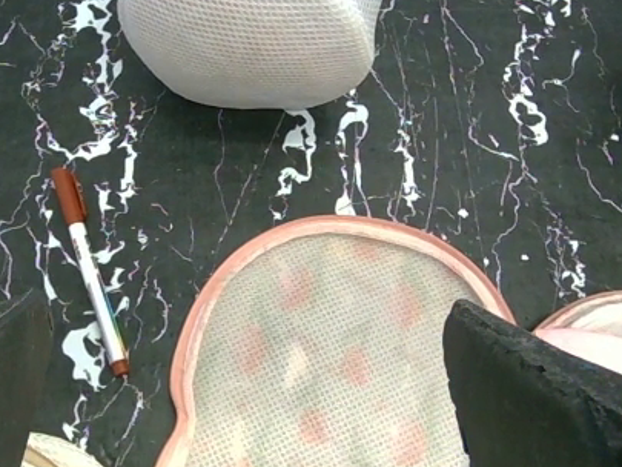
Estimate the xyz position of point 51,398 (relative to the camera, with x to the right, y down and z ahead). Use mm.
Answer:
(-149, 95, 369)

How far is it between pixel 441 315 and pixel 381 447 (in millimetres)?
90

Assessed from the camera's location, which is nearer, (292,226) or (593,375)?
(593,375)

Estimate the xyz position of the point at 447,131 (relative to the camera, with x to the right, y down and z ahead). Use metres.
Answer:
(0.095, -0.072, 0.480)

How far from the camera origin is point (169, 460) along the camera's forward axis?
35.3cm

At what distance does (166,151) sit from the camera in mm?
443

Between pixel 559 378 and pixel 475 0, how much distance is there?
0.489m

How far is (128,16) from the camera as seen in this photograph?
1.251 ft

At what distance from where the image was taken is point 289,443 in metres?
0.377

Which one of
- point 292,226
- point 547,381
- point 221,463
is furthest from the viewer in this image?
point 292,226

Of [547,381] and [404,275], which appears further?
[404,275]

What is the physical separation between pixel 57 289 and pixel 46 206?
0.190 feet

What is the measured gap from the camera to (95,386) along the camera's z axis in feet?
1.231

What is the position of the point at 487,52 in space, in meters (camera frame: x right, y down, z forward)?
(0.132, -0.136, 0.513)

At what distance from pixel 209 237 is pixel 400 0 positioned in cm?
24.9

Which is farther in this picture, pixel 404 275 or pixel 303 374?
pixel 404 275

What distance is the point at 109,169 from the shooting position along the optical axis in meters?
0.432

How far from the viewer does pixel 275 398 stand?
1.265ft

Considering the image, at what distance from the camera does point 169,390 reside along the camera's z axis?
379mm

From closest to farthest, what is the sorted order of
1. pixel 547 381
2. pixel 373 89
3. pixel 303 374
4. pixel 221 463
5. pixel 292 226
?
1. pixel 547 381
2. pixel 221 463
3. pixel 303 374
4. pixel 292 226
5. pixel 373 89

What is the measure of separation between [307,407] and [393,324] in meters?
0.074

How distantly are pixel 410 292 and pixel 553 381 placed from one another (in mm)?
327

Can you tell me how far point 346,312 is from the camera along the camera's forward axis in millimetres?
412
